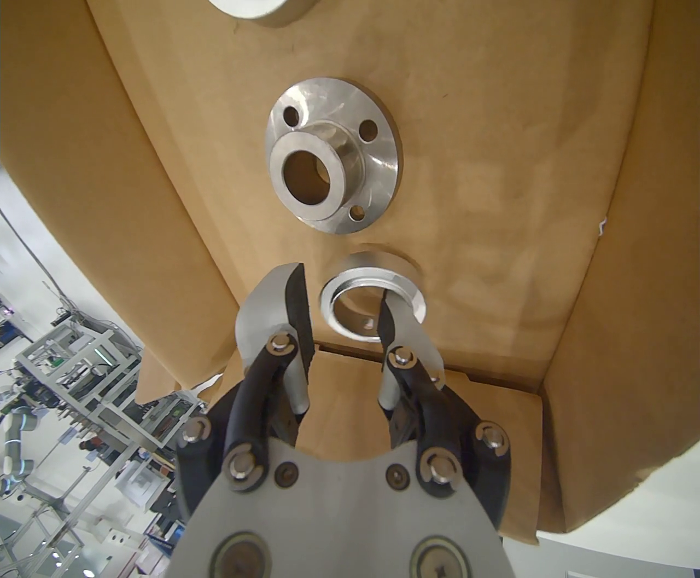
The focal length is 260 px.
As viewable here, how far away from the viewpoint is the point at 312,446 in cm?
14.4

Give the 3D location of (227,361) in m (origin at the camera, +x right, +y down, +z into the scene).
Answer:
(-0.094, 0.056, 0.213)

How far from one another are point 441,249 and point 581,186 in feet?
0.15

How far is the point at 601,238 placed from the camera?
0.08 meters

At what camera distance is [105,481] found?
2.97 meters

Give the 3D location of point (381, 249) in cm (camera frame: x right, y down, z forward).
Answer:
(1.8, -1.9, 11.8)

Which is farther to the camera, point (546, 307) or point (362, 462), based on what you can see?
point (546, 307)

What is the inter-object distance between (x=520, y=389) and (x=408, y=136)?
0.14 m

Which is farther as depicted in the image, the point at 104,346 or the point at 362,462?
the point at 104,346

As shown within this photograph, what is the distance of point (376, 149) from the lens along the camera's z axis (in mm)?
87

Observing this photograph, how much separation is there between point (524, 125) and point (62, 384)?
14.412 ft

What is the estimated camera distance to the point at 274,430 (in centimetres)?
7.3

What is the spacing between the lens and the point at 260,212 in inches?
5.37

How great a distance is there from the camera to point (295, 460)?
6.2cm

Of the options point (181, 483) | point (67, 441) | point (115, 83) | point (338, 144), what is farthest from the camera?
point (67, 441)

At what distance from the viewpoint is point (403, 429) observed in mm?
79

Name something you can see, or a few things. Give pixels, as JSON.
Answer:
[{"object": "steel ring", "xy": [373, 268]}]

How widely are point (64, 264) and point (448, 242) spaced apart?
3542 millimetres
